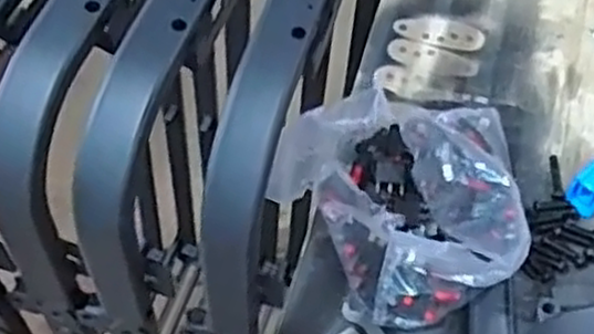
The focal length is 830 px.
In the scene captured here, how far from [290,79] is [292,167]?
24.7 centimetres

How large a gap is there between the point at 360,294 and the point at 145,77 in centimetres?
31.4

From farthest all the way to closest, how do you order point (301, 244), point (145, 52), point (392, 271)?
point (301, 244) → point (392, 271) → point (145, 52)

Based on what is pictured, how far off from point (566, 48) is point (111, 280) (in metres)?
0.563

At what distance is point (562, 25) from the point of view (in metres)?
0.878

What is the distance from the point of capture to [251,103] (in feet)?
1.403

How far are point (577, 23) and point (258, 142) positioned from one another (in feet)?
1.897

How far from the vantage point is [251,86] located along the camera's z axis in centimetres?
43.1

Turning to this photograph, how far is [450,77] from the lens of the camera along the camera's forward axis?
839 millimetres

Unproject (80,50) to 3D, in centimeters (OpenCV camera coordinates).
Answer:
(-11.5, -6.3, 46.6)

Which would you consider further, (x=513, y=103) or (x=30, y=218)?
(x=513, y=103)

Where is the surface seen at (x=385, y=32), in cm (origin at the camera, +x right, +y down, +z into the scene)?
(9.5, -14.3, 88.0)

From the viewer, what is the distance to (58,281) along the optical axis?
0.540 metres

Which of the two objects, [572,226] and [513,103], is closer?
[572,226]

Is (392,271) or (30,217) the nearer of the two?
(30,217)

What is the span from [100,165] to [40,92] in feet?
0.164

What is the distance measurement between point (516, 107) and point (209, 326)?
1.371ft

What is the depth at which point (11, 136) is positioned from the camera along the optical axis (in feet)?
1.474

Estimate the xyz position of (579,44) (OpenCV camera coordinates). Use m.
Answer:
(0.302, -0.132, 0.863)

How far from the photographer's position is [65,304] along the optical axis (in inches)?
22.37

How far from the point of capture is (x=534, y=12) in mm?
889

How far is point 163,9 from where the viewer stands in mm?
467

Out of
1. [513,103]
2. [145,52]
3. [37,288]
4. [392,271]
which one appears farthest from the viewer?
[513,103]
